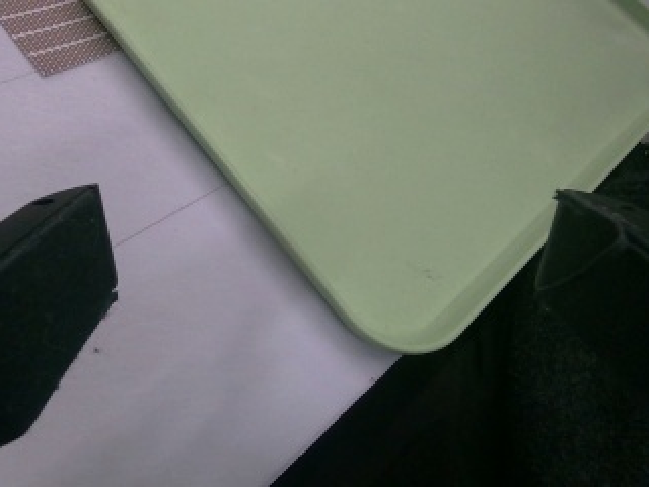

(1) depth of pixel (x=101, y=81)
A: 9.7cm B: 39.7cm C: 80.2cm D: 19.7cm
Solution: D
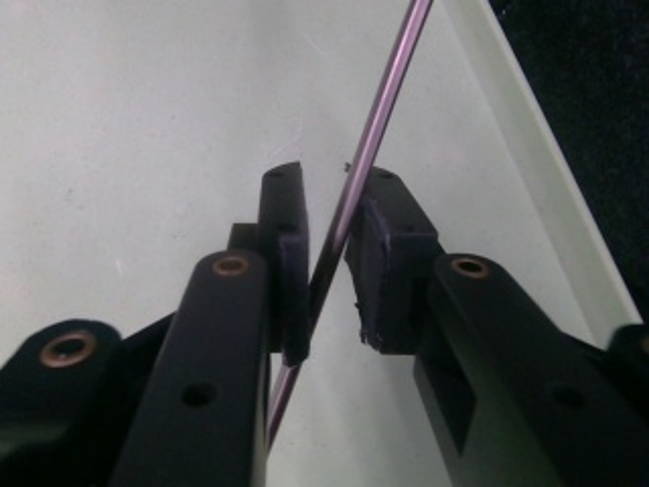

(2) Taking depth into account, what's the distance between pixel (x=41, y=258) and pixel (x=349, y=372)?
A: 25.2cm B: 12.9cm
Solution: B
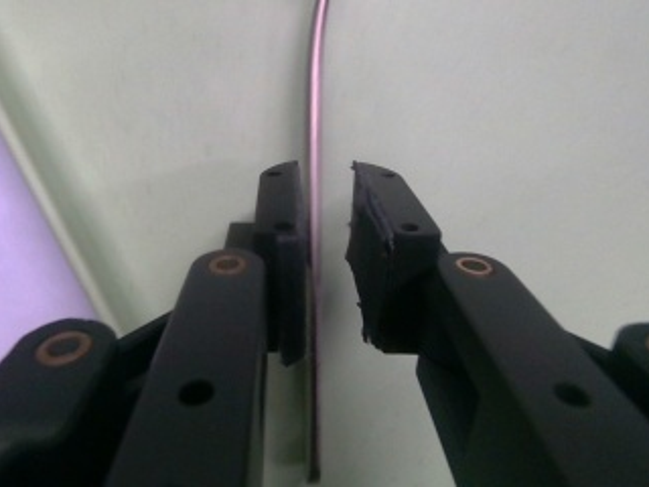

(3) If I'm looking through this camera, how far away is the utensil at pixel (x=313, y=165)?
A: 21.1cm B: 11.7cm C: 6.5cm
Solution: B
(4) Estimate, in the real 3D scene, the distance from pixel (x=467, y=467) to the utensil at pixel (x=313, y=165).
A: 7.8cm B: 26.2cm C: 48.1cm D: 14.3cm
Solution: A
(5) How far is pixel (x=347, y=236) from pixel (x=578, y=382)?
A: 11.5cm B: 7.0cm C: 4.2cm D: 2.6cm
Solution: B
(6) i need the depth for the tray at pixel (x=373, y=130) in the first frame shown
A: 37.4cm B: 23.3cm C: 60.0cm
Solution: B
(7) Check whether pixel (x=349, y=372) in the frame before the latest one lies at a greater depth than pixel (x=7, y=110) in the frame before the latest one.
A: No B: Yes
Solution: A
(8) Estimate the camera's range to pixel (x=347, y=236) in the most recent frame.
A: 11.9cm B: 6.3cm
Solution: A
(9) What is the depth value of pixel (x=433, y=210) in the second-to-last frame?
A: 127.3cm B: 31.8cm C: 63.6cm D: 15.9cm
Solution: D
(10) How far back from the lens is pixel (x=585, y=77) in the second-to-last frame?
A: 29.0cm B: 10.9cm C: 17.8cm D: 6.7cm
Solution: C
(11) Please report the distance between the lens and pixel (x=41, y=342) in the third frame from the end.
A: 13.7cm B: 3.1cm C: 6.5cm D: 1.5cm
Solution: C
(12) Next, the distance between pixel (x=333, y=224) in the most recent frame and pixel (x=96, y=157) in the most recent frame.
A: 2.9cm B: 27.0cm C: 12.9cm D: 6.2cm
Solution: D
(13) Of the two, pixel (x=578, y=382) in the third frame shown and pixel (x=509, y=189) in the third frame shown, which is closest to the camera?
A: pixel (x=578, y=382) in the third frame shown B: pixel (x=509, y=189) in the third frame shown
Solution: A
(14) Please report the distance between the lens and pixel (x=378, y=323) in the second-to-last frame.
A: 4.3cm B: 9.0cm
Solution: B
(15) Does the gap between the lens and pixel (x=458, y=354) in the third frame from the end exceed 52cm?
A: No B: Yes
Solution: A
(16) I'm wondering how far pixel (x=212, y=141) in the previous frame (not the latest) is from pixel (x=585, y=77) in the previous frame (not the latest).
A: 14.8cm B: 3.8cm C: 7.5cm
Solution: A
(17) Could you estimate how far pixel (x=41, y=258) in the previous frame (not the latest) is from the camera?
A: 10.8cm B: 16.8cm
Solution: B
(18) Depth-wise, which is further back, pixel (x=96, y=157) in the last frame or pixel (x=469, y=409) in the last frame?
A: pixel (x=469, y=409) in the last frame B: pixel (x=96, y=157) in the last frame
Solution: B
